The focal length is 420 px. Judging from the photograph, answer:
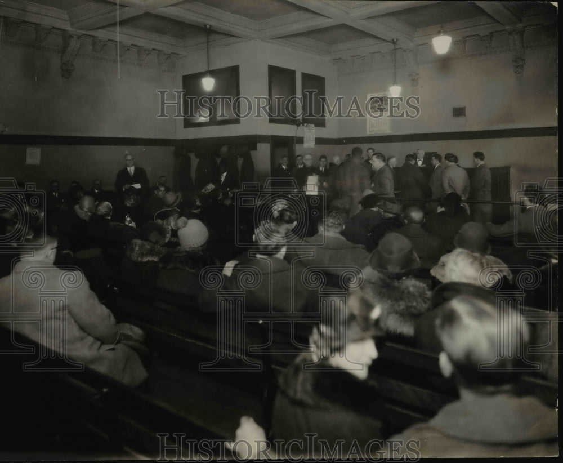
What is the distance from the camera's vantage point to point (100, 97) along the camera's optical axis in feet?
27.1

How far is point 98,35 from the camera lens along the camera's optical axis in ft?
25.8

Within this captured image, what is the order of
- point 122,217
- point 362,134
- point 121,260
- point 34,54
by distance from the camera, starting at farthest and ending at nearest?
point 362,134, point 34,54, point 122,217, point 121,260

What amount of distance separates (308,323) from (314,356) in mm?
287

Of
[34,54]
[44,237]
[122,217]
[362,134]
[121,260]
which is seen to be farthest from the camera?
[362,134]

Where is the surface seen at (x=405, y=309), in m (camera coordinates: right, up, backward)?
(0.78, -0.49, -2.67)

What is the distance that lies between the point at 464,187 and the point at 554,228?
424 cm

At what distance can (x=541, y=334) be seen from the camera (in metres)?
2.72

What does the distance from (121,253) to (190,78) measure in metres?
4.85

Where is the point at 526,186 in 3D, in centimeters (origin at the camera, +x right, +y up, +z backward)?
(392, 72, -679)

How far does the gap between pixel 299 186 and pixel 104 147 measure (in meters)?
4.05

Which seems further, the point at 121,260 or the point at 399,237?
the point at 121,260

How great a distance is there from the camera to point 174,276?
11.3ft

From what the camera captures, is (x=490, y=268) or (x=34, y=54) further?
(x=34, y=54)

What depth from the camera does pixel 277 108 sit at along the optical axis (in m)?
8.46

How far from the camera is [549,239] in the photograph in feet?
12.2

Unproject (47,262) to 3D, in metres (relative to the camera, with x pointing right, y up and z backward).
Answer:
(-1.54, -0.20, -2.80)

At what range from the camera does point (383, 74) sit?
8.68m

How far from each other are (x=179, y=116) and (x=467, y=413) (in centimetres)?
790

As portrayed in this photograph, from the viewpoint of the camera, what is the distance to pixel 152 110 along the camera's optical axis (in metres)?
8.59

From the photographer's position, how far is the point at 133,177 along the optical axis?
8.27 m

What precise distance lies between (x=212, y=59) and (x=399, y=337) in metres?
7.03

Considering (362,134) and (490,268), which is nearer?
(490,268)
